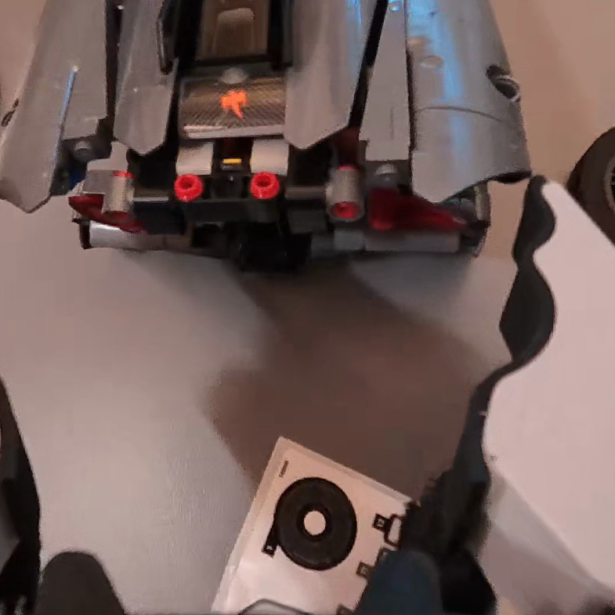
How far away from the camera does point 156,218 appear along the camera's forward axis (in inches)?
5.31

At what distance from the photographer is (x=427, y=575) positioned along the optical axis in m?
0.064

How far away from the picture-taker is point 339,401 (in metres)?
0.196

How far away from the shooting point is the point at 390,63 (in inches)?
4.98

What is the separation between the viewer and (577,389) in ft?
0.274

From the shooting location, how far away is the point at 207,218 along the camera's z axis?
13.4 cm
